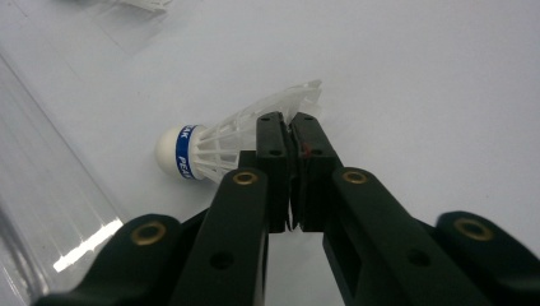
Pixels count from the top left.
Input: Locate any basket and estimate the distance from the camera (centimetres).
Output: I can't tell, because I don't see any basket.
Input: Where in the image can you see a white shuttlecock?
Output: 196,149
